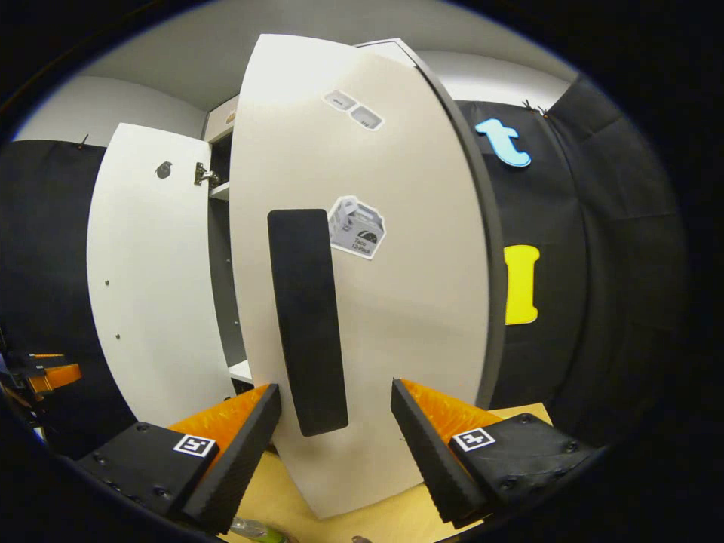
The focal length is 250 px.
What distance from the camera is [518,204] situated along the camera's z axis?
69.5 cm

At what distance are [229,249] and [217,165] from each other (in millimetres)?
228

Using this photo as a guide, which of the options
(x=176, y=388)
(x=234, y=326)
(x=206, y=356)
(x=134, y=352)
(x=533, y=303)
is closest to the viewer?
(x=134, y=352)

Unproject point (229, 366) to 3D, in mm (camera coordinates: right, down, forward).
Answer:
(-275, 230, 418)

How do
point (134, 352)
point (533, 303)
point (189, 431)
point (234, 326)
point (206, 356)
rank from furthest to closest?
1. point (533, 303)
2. point (234, 326)
3. point (206, 356)
4. point (134, 352)
5. point (189, 431)

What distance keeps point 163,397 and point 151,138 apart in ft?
1.818

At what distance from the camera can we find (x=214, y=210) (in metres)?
0.422

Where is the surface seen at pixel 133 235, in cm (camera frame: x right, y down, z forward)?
(-35.9, -7.1, 25.0)

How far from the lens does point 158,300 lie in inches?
11.46

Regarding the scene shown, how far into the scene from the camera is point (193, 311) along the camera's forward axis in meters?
0.355

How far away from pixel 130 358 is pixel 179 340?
0.353 feet

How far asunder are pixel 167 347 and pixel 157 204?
0.944 ft

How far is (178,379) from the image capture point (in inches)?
11.55

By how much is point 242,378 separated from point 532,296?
0.913m

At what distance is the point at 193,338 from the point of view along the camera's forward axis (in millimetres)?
345

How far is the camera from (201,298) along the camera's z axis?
37.6 centimetres

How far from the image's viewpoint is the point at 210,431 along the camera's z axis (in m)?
0.068

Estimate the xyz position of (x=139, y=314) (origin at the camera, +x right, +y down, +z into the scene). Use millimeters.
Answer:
(-346, 75, 253)

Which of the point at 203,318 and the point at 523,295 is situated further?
the point at 523,295

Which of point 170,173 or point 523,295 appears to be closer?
point 170,173

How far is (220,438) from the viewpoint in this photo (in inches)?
2.56

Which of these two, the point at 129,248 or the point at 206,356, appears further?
the point at 206,356

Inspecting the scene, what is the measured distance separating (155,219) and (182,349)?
0.269 m
